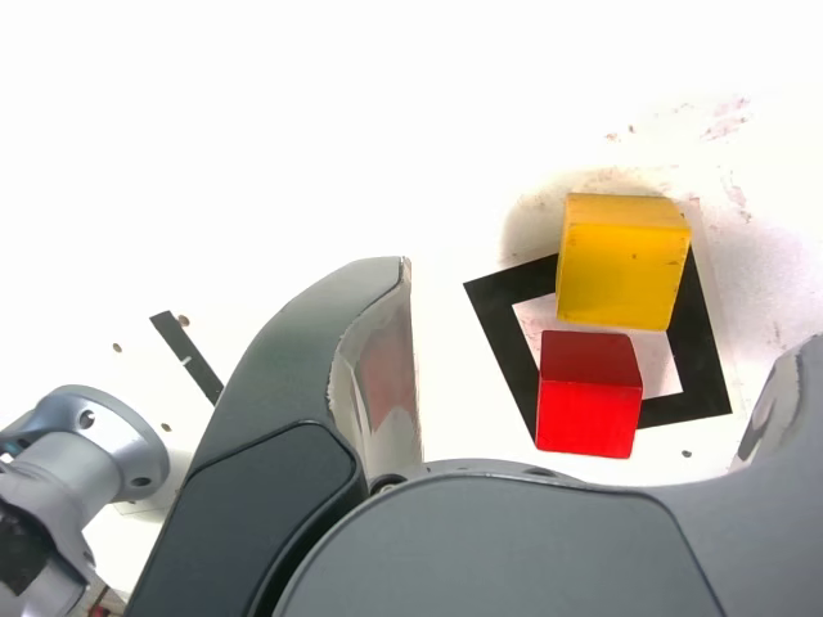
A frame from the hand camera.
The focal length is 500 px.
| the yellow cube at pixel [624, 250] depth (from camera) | 177 mm |
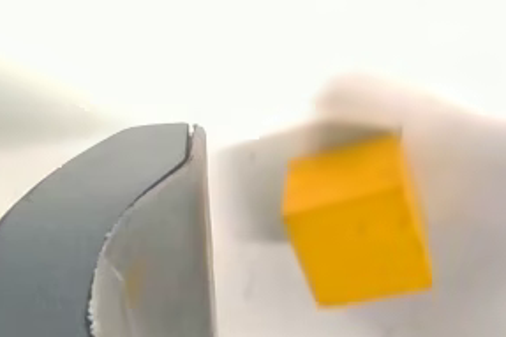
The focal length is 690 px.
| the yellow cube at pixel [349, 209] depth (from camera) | 219 mm |
